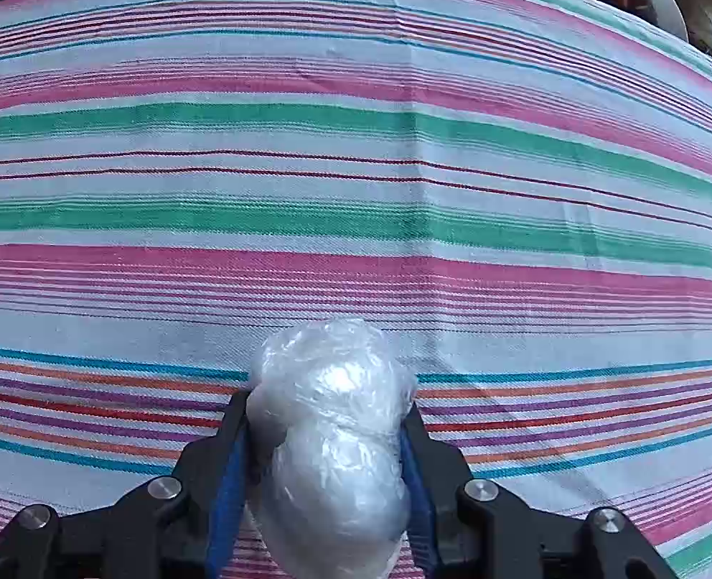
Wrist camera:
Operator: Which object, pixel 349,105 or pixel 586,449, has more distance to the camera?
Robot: pixel 349,105
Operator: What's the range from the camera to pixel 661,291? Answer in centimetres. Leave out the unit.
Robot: 15.7
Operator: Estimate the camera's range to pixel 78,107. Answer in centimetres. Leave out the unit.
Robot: 14.5
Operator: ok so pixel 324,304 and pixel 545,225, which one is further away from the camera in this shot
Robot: pixel 545,225
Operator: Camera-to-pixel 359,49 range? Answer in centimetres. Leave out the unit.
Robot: 17.5
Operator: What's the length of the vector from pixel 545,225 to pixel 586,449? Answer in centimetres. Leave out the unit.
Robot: 8.3
